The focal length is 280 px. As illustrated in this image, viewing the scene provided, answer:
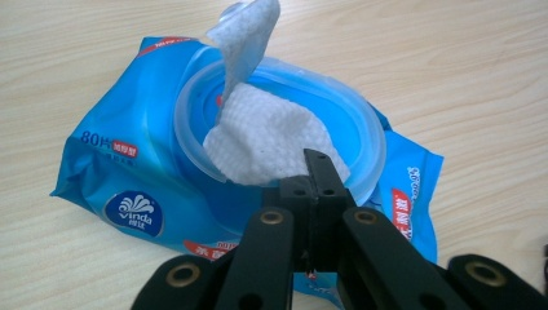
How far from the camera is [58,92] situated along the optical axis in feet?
0.696

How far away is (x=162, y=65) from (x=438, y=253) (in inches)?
8.76

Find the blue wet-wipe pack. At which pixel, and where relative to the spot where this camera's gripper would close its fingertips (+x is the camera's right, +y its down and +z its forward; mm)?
(131, 187), offset (-85, 10, 35)

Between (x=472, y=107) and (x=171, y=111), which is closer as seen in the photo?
(x=171, y=111)

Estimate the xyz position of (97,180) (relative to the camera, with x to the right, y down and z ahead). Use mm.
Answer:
(-91, 13, 144)

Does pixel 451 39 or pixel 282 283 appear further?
pixel 451 39

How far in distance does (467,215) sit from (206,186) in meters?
0.204

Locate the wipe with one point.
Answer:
(259,137)

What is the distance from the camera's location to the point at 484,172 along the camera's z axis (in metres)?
0.232

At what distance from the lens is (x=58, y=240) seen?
0.176 m

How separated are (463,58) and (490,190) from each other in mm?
134

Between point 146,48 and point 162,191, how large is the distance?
0.083 meters

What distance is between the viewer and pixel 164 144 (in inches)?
4.90

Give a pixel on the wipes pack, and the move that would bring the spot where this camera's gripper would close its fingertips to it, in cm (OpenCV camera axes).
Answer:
(147, 194), offset (-7.7, 1.3, 3.5)

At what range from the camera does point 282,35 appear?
259 millimetres

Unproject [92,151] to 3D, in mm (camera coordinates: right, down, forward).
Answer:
(-86, -2, 131)

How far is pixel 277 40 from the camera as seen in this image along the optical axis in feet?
0.839

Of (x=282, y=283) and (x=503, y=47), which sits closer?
(x=282, y=283)

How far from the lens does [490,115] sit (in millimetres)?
254

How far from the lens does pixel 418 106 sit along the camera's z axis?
248 millimetres
